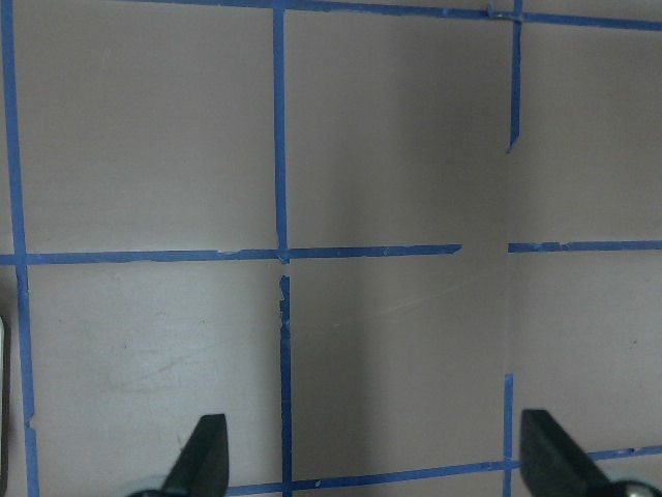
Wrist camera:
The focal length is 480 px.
<question>What distance separates pixel (168,56) from the camera, in meters?</question>
<answer>That's 0.446 m.</answer>
<question>Distance of pixel (80,334) from camera < 0.7 m? True or false?</question>
<answer>True</answer>
<question>What's the range from the camera to pixel (456,214), in meters?</question>
<answer>It's about 0.499 m away.</answer>
<question>Need depth of pixel (108,274) from the camera. I need it in meters.</question>
<answer>Around 0.451 m.</answer>
<question>What's the spatial distance between pixel (460,180) and pixel (456,214), in meters?</question>
<answer>Somewhere around 0.035 m.</answer>
<question>From where the camera stands, is pixel (47,37) or pixel (607,194) closer?</question>
<answer>Pixel (47,37) is closest.</answer>
